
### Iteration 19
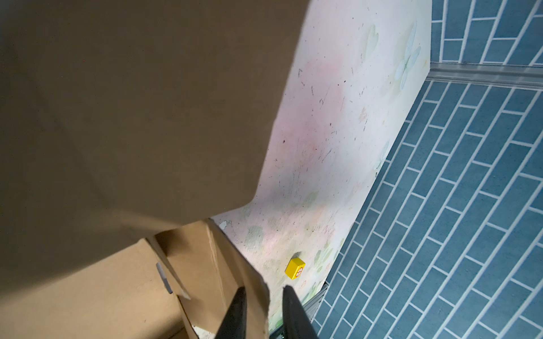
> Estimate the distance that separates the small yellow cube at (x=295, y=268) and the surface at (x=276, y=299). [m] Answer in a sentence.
distance from the small yellow cube at (x=295, y=268) to the surface at (x=276, y=299) is roughly 0.094 m
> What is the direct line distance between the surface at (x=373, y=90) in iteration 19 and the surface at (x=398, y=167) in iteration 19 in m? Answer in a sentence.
The distance separating the surface at (x=373, y=90) in iteration 19 and the surface at (x=398, y=167) in iteration 19 is roughly 0.394 m.

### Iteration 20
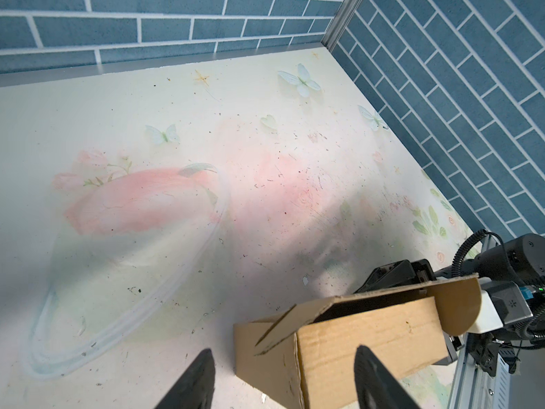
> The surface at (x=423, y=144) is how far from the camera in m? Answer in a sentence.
The camera sees the surface at (x=423, y=144) at a depth of 0.705 m.

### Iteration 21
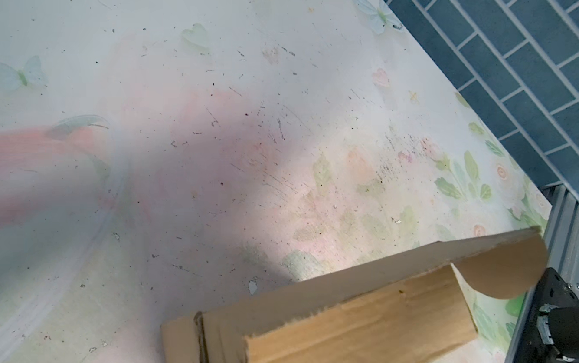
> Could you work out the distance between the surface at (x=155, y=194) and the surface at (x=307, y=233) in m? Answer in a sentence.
The segment joining the surface at (x=155, y=194) and the surface at (x=307, y=233) has a length of 0.173 m.
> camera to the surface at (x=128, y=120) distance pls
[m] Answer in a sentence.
The surface at (x=128, y=120) lies at roughly 0.285 m from the camera.
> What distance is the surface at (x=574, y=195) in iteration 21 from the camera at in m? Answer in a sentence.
The distance from the camera to the surface at (x=574, y=195) in iteration 21 is 0.683 m.
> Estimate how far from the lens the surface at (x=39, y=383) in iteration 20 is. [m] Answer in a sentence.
The camera is separated from the surface at (x=39, y=383) in iteration 20 by 0.197 m.
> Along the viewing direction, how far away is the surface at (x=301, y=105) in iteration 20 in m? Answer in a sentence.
The distance from the camera to the surface at (x=301, y=105) in iteration 20 is 0.541 m.
